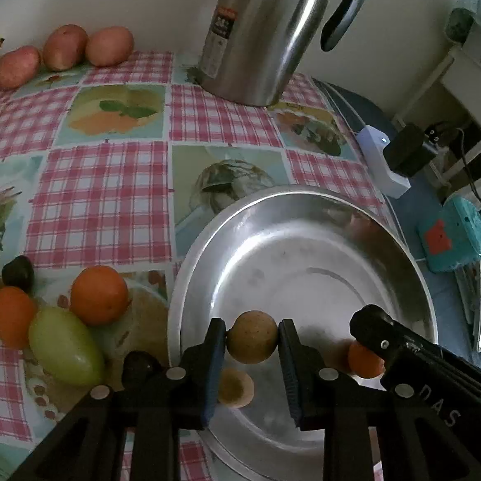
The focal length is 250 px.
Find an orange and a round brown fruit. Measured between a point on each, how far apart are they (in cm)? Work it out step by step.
Orange: pixel (98, 293), depth ≈ 12.2 cm
Round brown fruit: pixel (252, 338), depth ≈ 11.2 cm
Gap in the image plane ≈ 8.6 cm
Depth gap = 12.2 - 11.2 = 1.0 cm
Distance = √(gap in the image plane² + depth gap²) = √(8.6² + 1.0²) = 8.7 cm
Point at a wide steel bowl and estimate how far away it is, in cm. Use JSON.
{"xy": [300, 253], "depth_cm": 21.0}
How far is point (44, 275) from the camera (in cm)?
13.8
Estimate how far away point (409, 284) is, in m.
0.21
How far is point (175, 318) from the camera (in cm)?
12.9
